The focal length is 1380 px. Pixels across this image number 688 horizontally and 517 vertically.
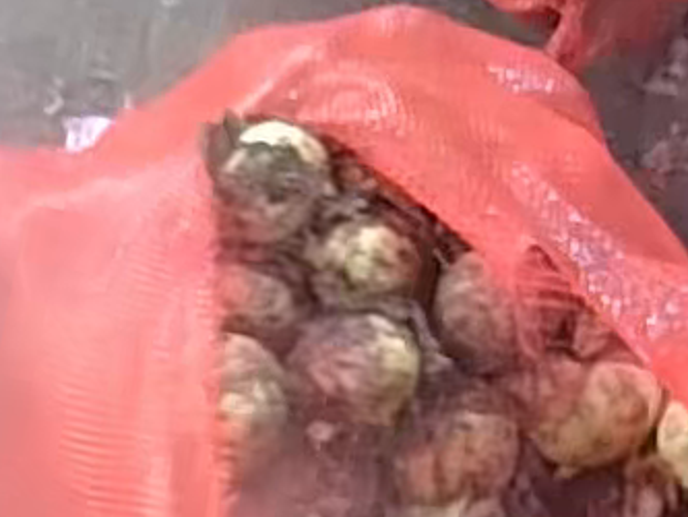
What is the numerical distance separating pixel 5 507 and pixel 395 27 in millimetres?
395

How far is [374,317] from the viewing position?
0.802 metres

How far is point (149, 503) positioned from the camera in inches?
26.40

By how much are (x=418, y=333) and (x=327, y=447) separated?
83 mm

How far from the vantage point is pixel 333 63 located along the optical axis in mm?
886

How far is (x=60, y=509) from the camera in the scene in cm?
73.1

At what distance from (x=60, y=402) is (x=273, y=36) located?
317 mm

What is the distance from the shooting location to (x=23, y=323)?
81.1cm

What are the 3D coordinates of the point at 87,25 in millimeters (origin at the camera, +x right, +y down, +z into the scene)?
(-219, -200, 1187)

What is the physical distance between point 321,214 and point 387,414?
0.411 ft

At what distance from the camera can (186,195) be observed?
0.822 m

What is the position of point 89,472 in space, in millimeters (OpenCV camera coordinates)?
(-127, 107, 714)

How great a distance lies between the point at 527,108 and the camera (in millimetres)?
876

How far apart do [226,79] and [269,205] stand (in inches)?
6.19

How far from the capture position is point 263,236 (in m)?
0.833

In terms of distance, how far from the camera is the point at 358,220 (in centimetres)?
83.1

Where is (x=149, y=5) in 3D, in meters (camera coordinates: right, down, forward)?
(-0.168, -0.219, 1.194)
